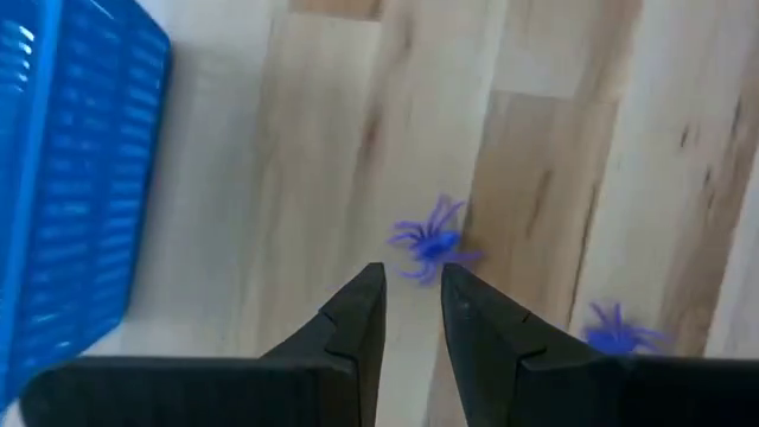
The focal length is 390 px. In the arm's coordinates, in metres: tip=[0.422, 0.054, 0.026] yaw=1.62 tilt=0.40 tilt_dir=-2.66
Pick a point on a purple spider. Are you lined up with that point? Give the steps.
Purple spider: at (433, 241)
Going straight down, the gripper lands at: (426, 268)
Offset right in the image: about 0.003 m
Offset up in the image: about 0.010 m
Image right, in the arm's axes = (cos(yaw), sin(yaw)) = (cos(1.62), sin(1.62)) = (-0.049, 0.999)
Image up, in the arm's axes = (-sin(yaw), cos(yaw)) = (-0.999, -0.049)
Move = offset right * image right + offset up * image up = 0.003 * (-0.049, 0.999) + 0.010 * (-0.999, -0.049) = (-0.010, 0.003) m
Goal = tip + move = (0.422, 0.054) + (-0.010, 0.003) = (0.412, 0.057) m
Length of the move = sqrt((-0.010)^2 + 0.003^2) = 0.010 m
Lined up (within 0.02 m)? 0.010 < 0.02, so yes
